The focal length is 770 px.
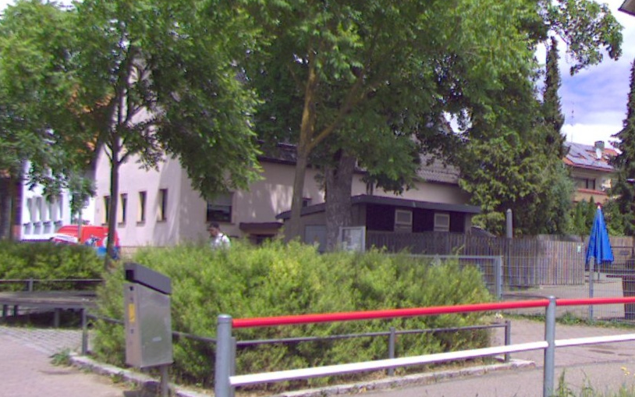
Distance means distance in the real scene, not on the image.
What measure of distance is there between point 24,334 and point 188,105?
160 inches

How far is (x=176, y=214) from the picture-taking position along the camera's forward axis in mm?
30471

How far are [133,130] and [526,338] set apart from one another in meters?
7.11

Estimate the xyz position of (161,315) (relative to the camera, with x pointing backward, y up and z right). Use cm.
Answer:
(-670, -95, -128)

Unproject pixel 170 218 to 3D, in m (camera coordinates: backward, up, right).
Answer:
(-30.90, -0.78, -5.54)

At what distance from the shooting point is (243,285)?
717 centimetres

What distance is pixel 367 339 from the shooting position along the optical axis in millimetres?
7726

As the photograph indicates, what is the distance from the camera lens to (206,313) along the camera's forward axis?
7314mm

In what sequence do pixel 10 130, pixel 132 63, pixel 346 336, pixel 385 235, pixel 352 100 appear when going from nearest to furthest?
pixel 346 336, pixel 352 100, pixel 132 63, pixel 10 130, pixel 385 235

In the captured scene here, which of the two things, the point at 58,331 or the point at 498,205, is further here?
the point at 498,205

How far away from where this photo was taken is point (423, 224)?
93.1 ft

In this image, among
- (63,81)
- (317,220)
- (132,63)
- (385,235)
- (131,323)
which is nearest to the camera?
(131,323)

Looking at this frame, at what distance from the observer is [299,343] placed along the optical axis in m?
7.21

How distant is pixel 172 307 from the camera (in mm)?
7832

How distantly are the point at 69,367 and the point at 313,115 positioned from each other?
12.7 ft

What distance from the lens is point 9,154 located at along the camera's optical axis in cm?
1733

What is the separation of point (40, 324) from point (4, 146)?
5.59m

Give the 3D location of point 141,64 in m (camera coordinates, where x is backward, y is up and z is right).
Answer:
(-13.59, 2.15, -2.89)

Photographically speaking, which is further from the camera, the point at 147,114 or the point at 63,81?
the point at 147,114

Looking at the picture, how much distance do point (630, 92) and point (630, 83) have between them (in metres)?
0.62

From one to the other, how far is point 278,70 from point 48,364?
13.4 ft

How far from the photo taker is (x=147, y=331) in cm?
667
